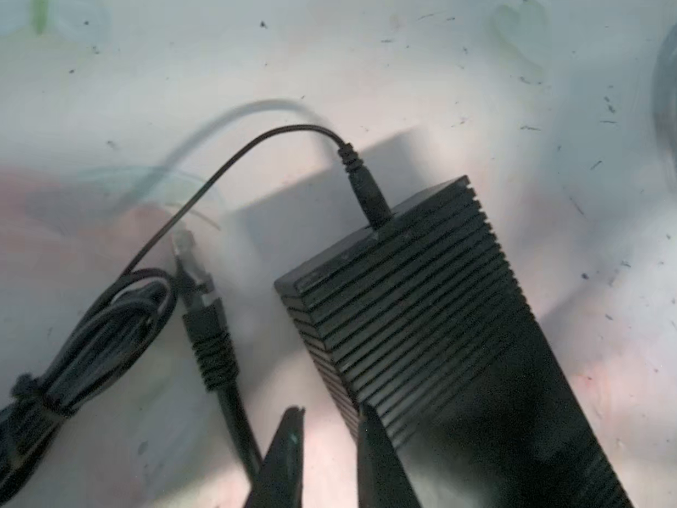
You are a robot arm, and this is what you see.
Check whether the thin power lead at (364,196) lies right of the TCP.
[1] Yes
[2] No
[1] Yes
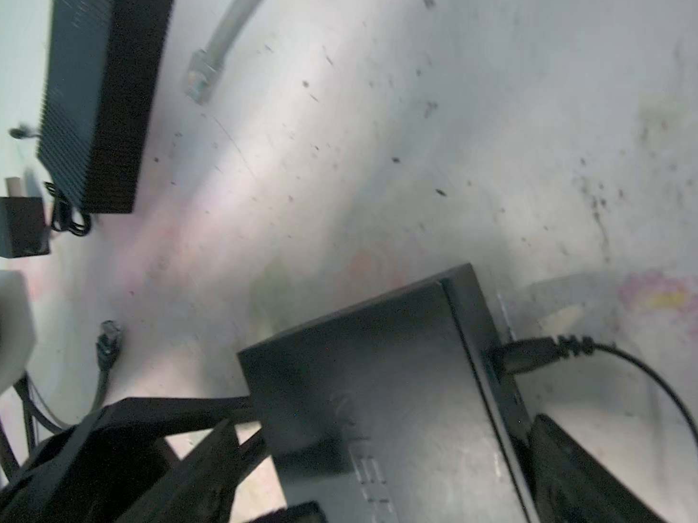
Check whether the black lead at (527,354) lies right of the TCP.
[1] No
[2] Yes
[2] Yes
